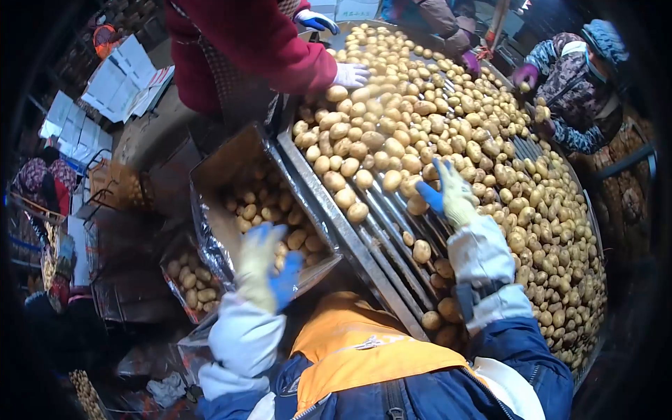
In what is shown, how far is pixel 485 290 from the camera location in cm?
28.8

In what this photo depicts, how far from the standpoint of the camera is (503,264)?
0.278m

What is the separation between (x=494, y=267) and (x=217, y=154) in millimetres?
792

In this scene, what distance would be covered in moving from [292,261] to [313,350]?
0.171m

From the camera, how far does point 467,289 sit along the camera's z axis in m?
0.308

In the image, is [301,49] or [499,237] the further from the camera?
[301,49]

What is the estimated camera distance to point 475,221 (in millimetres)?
323

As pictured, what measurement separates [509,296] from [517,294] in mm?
20

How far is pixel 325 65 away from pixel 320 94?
12.2 cm

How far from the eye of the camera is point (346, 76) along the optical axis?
0.525 meters

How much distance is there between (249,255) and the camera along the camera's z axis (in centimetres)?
33.5

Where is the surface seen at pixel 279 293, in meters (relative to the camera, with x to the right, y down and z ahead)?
(-0.087, 0.131, 0.311)

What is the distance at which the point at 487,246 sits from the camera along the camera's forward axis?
0.975ft

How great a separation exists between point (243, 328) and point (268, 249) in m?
0.136

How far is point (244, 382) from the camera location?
0.779 feet

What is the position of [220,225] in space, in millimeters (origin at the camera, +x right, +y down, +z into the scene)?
(-317, 43, 535)

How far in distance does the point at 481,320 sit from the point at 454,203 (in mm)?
227

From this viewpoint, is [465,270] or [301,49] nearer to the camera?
[465,270]

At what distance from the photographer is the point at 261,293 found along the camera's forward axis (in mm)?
299

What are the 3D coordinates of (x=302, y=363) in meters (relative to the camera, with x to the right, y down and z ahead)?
(-0.059, 0.267, 0.303)
